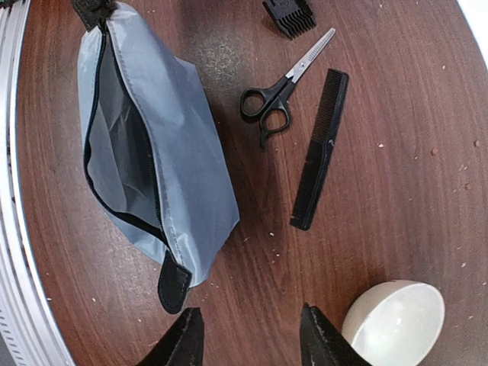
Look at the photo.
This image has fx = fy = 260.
(1) If one sentence says the black comb seen at (321,148) is not left of centre and another says the black comb seen at (321,148) is not right of centre, which sentence is wrong, the second or the first? Answer in JSON.
Solution: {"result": "the second"}
(2) In a left-to-right scan of the image, is the black comb seen at (321,148) met after or before the midpoint? Answer in JSON.
Solution: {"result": "after"}
(3) After a left-right mirror of this image, would the round white bowl seen at (393,323) sit in the left or right half? Answer in JSON.
Solution: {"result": "left"}
